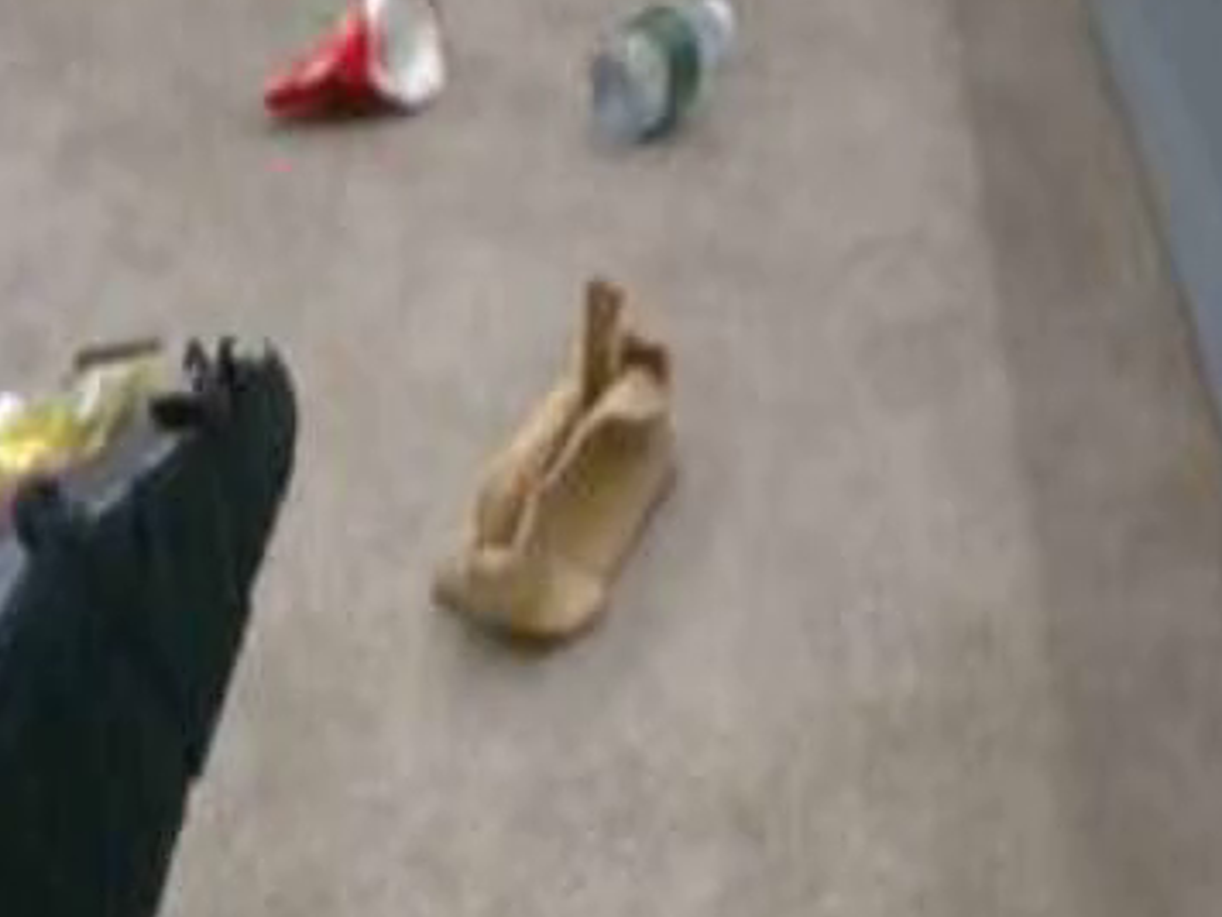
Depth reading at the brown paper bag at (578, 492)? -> 78.1 cm
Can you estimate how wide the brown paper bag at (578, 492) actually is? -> 7.5 cm
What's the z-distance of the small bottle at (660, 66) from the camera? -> 114.4 cm
